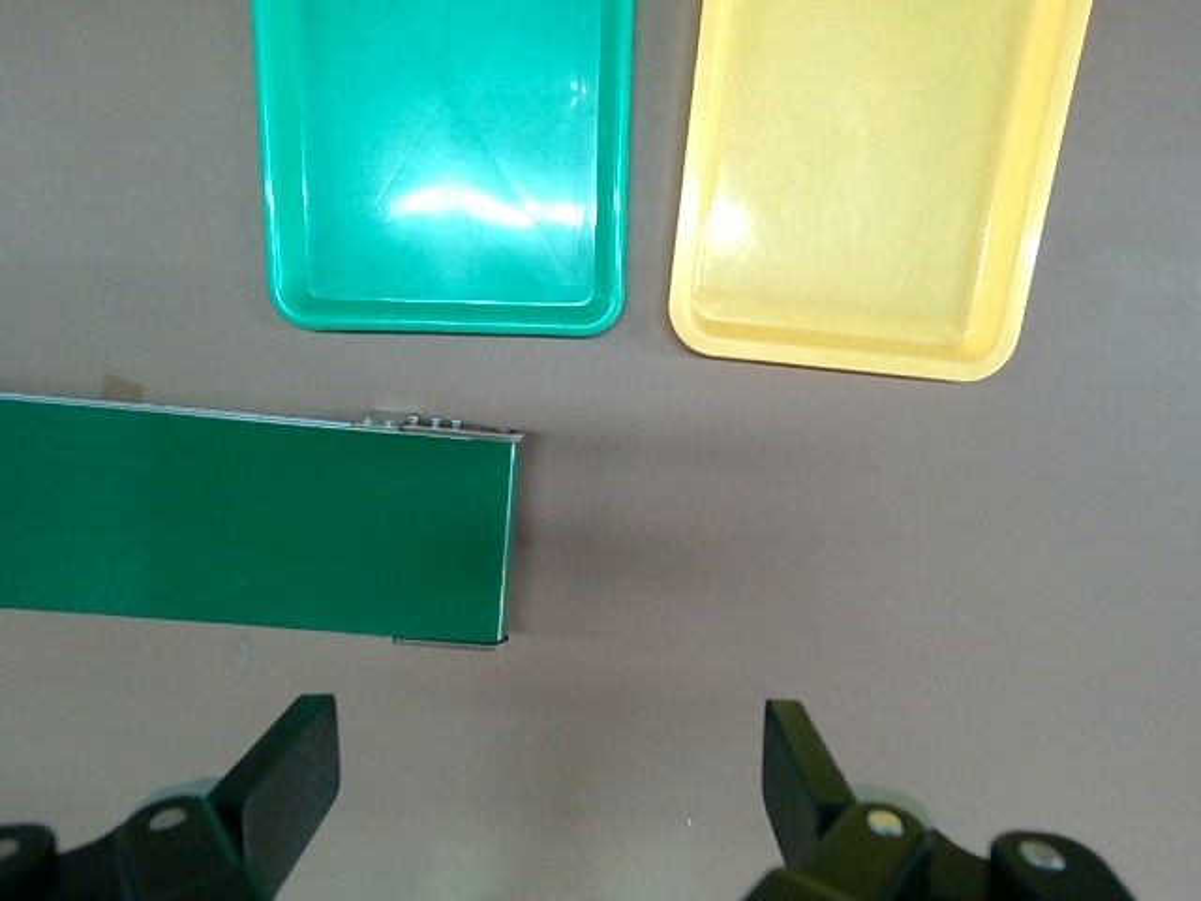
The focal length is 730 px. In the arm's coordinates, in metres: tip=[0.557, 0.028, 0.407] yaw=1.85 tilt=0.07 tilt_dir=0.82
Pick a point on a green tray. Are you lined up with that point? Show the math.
Green tray: at (453, 310)
Spot straight below the gripper: (567, 438)
Offset right in the image ~ -0.083 m
Offset up in the image ~ 0.100 m
Image right, in the arm's axes = (cos(yaw), sin(yaw)) = (cos(1.85), sin(1.85)) = (-0.276, 0.961)
Image up, in the arm's axes = (-sin(yaw), cos(yaw)) = (-0.961, -0.276)
Move = offset right * image right + offset up * image up = -0.083 * (-0.276, 0.961) + 0.100 * (-0.961, -0.276) = (-0.073, -0.107) m
New position = tip + move = (0.557, 0.028) + (-0.073, -0.107) = (0.484, -0.079) m
Length of the move = sqrt((-0.073)**2 + (-0.107)**2) = 0.130 m
Lined up (within 0.02 m)? 0.130 >= 0.02, so no
